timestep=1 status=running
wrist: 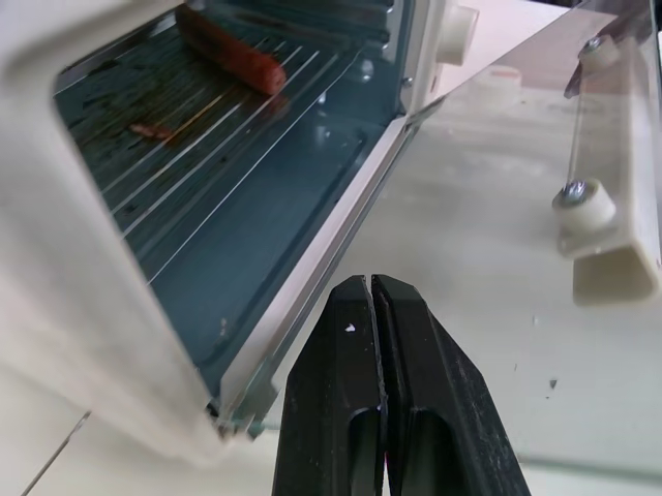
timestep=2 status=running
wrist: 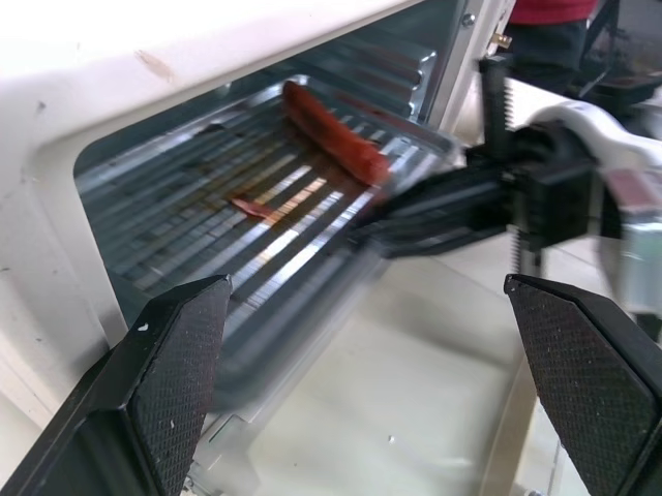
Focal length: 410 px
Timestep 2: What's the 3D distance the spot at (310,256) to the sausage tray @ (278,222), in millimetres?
29 mm
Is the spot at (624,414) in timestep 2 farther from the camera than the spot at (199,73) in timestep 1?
No
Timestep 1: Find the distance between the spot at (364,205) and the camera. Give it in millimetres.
245 mm
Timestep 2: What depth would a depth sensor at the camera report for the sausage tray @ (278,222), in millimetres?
215 mm
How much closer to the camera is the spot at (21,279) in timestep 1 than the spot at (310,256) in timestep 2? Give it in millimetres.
130 mm
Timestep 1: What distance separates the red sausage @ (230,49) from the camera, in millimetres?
244 mm
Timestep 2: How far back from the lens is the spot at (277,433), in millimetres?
198 mm
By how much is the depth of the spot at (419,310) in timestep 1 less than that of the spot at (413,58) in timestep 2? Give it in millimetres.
185 mm
